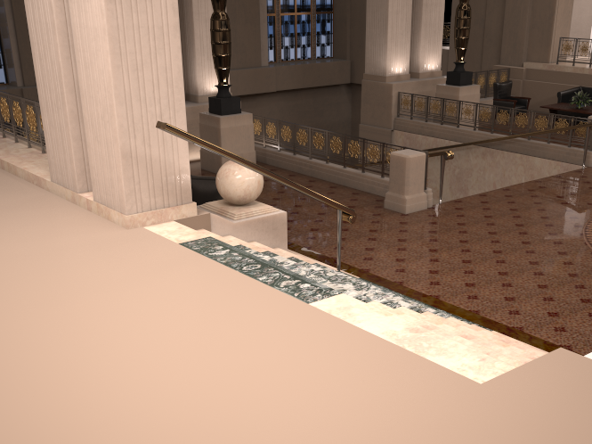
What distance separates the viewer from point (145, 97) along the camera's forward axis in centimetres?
722

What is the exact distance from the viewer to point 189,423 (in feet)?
13.0

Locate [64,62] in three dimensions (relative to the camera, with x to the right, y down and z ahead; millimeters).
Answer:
(-2173, -1465, 7781)

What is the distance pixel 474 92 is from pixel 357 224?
7610 millimetres

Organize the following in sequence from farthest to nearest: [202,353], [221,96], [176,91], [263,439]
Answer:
[221,96] > [176,91] > [202,353] > [263,439]

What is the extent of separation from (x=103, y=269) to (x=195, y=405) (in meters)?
2.41

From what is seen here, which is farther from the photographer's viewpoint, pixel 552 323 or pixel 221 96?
pixel 221 96

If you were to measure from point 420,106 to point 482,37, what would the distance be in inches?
181

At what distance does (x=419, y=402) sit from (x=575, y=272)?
17.7ft

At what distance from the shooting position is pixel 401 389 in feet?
14.1

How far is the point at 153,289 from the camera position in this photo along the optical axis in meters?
5.85

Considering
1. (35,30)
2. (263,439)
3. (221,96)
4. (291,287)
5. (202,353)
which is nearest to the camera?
(263,439)

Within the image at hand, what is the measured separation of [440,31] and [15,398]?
52.2 feet

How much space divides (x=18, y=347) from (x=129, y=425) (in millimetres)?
1314

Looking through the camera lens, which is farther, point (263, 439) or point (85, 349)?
point (85, 349)

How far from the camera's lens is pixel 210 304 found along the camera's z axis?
554cm

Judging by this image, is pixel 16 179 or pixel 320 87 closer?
pixel 16 179

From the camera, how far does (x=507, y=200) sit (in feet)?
39.3

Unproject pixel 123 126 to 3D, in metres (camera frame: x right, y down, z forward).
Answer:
(-1.51, -0.82, 7.13)

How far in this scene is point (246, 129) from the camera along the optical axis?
45.4 feet

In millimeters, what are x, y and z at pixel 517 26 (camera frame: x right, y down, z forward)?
(5553, -4817, 20536)

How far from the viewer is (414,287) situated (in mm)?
8507

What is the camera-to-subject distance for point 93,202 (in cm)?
781
